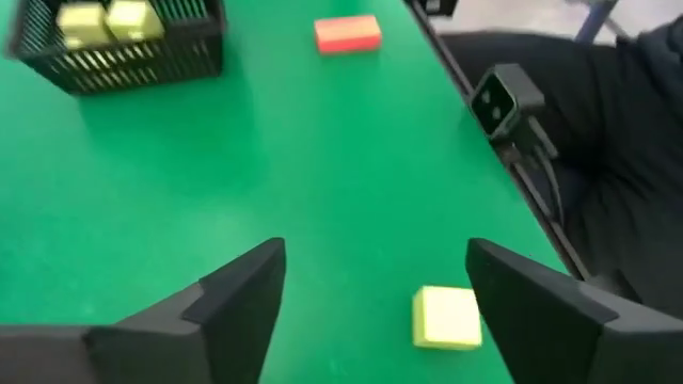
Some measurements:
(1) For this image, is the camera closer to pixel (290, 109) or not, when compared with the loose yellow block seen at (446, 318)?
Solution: No
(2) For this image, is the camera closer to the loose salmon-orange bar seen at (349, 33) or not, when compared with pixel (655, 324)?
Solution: No
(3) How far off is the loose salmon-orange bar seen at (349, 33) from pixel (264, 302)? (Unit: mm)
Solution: Estimated: 324 millimeters.
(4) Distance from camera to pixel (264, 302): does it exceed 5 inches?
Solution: No
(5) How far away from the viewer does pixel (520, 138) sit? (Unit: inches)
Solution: Somewhere near 11.2 inches.
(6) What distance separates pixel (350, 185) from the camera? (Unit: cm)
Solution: Close to 28.4 centimeters.
